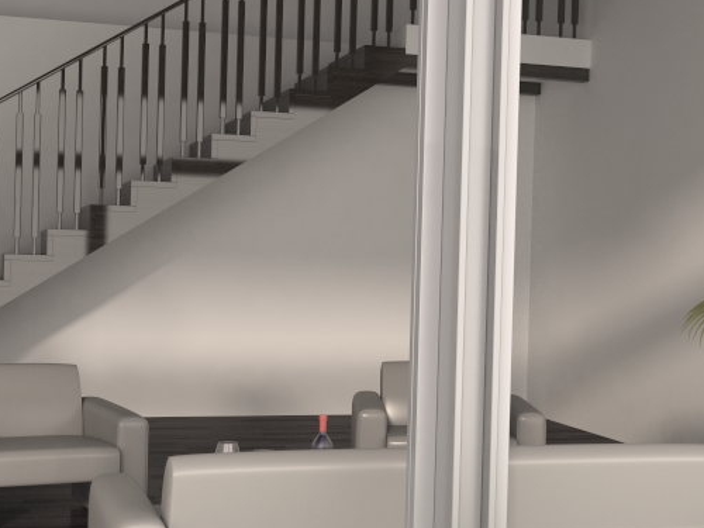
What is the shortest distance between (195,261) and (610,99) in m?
3.41

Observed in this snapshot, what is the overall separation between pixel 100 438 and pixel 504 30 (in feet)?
11.2

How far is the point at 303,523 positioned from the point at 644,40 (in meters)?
6.10

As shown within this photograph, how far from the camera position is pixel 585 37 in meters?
9.68

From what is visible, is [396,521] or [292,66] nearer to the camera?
[396,521]

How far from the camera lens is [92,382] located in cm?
955

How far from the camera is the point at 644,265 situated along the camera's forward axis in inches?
343

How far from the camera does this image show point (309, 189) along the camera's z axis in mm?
10007

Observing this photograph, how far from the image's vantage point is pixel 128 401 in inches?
379

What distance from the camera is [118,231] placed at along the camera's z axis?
862cm

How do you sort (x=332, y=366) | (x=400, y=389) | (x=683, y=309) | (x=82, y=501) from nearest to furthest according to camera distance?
(x=82, y=501) < (x=400, y=389) < (x=683, y=309) < (x=332, y=366)

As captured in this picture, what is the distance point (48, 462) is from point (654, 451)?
2.72 meters

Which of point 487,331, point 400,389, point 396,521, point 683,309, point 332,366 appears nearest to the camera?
point 487,331

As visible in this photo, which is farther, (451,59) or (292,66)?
(292,66)

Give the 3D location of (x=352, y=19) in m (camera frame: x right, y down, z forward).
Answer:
(0.01, -1.78, 9.06)

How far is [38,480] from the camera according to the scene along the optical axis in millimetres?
5374

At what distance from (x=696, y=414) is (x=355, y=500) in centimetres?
492

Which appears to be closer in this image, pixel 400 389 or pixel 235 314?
pixel 400 389

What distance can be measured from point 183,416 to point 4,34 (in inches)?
125

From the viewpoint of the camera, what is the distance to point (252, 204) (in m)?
9.88

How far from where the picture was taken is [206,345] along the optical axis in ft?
32.1

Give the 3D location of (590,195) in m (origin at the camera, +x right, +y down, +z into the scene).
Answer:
(1.83, -0.53, 9.52)

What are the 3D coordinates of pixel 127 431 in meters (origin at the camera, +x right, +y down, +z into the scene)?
(-1.01, 0.75, 5.61)
